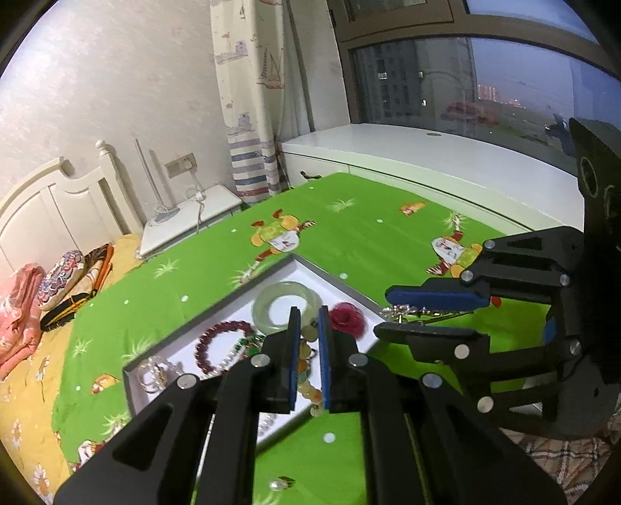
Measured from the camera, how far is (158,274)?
0.41 meters

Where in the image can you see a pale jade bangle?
(263, 311)

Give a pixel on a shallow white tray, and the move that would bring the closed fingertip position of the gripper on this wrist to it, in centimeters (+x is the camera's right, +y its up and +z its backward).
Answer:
(329, 293), offset (2.5, -1.2, -16.5)

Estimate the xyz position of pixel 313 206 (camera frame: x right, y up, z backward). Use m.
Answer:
(0.007, 0.103, -0.493)

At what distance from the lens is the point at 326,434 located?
0.17 metres

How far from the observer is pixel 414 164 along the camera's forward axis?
43.3 centimetres

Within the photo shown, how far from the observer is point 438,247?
1.074 feet

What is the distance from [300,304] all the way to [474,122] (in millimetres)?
810

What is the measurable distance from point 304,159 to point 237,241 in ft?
1.57

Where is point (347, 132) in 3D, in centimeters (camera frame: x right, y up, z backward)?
(14.8, 47.3, -82.8)

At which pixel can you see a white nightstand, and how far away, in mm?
[186,222], 968 mm

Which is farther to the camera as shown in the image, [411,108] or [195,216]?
[195,216]

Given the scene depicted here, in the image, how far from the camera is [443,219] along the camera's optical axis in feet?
1.25

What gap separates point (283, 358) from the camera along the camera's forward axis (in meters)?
0.08

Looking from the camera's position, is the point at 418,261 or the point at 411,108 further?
the point at 411,108

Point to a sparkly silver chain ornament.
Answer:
[404,311]

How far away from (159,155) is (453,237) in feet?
4.45

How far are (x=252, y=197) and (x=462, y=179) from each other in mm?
932

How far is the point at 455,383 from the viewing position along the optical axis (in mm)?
173

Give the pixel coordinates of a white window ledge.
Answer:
(427, 155)

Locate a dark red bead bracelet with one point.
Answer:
(202, 346)

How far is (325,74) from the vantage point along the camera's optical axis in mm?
835

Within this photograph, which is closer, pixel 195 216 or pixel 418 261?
pixel 418 261
